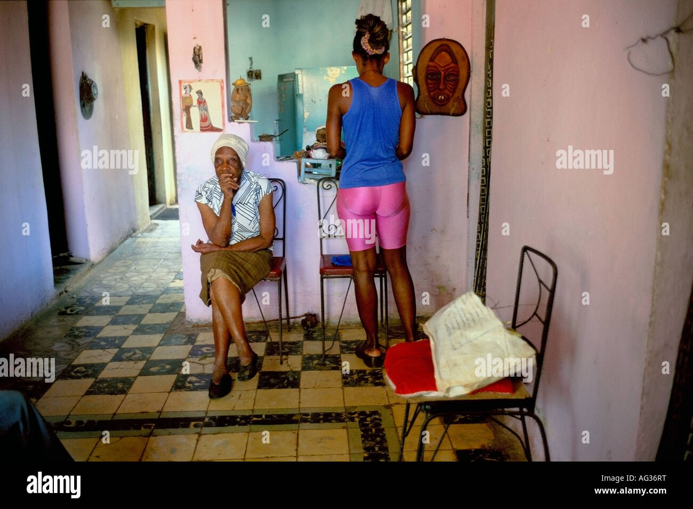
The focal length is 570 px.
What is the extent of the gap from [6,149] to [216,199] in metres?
1.67

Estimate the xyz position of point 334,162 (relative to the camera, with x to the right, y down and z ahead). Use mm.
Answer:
(-77, -586, 3639)

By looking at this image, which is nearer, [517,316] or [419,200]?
[517,316]

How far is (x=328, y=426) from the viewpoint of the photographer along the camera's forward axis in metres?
2.66

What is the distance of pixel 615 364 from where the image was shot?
171cm

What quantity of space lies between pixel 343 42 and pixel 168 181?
3699mm

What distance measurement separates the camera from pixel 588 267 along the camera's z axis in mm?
1882

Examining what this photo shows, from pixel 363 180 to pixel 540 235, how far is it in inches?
41.8

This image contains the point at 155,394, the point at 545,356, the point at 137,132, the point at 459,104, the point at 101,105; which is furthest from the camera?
the point at 137,132

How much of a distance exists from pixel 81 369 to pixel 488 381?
2.50 m

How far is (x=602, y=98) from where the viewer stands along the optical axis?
1.78 metres

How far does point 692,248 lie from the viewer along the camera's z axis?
149 cm

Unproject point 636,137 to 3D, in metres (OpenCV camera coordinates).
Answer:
(0.81, -0.32, 1.58)

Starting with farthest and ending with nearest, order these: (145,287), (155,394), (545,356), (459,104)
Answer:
(145,287) > (459,104) > (155,394) > (545,356)

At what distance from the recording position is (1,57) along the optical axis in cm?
370

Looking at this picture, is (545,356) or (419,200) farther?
(419,200)

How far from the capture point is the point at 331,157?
3504 millimetres

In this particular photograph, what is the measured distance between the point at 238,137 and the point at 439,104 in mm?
1298

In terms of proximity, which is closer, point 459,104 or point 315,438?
point 315,438

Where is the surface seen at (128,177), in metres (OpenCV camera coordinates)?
(-2.58, -0.91, 6.70)

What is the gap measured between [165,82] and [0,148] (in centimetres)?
574

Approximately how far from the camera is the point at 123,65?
6.73 m

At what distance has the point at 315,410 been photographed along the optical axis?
9.25 feet
